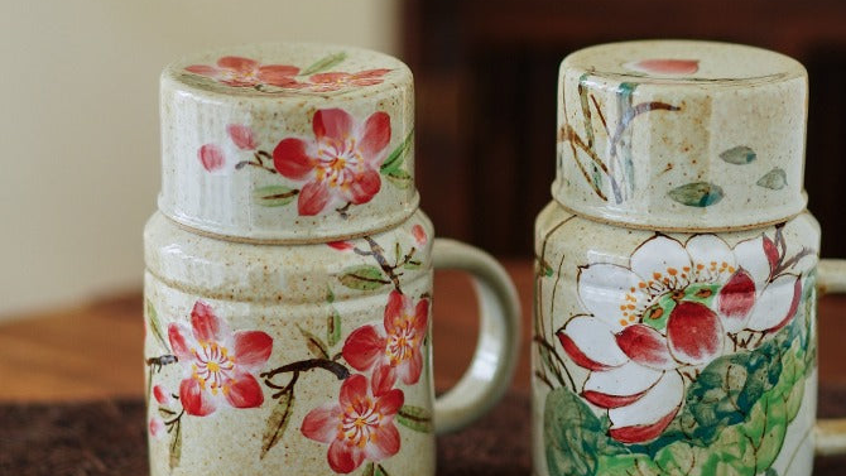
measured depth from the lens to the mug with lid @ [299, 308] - 25.8 inches.
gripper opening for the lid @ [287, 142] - 2.6 inches.
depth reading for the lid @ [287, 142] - 25.3 inches.
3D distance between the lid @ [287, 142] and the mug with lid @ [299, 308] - 1.8 inches.
